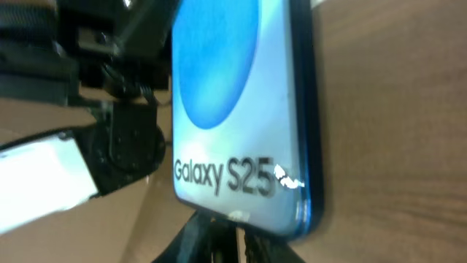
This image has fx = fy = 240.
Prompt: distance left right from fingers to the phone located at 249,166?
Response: right by 0.005 metres

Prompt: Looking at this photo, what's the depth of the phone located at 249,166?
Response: 0.060 metres

